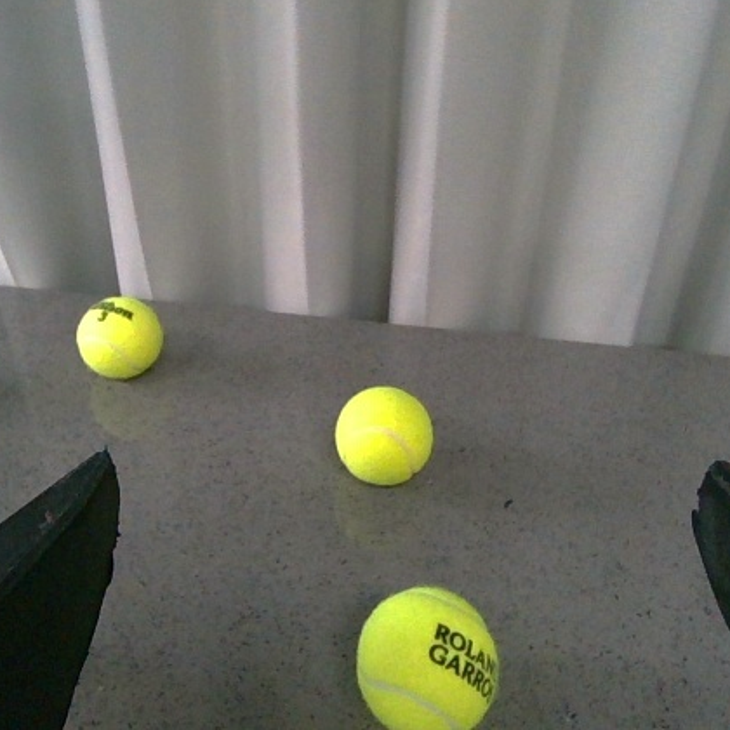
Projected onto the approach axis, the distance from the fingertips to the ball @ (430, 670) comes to 4.2 in.
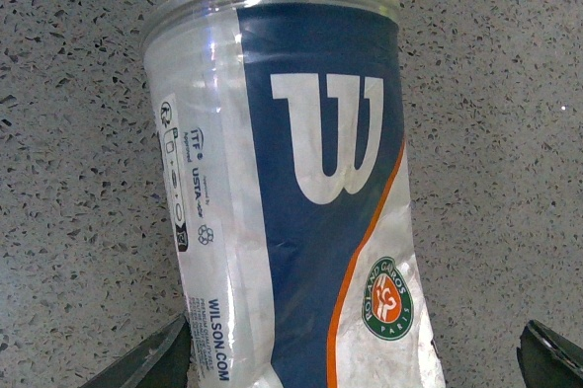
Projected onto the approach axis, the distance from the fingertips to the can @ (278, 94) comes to 0.5 in.
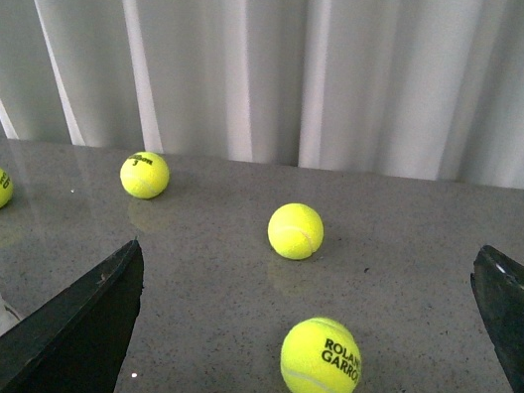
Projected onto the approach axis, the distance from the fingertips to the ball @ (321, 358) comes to 4.4 in.
